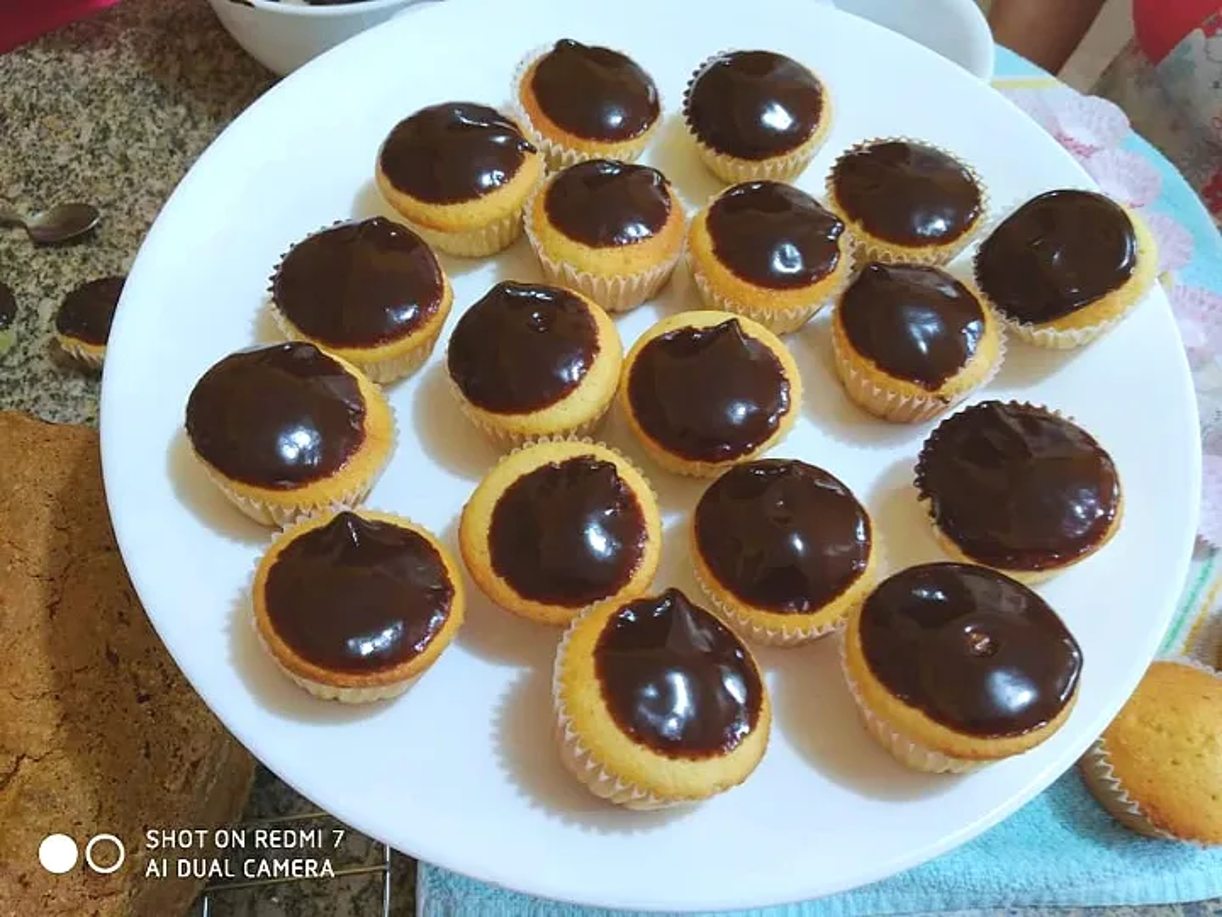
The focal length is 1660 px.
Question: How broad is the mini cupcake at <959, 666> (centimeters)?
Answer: approx. 5.0 centimeters

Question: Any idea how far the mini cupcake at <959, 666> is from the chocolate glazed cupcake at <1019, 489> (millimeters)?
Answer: approx. 49 millimeters

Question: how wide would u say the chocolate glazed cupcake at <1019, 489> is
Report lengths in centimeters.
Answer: approx. 4.8 centimeters

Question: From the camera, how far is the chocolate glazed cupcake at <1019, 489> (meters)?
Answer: approx. 0.377 meters

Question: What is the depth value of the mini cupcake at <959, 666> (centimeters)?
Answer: approx. 35.1 centimeters

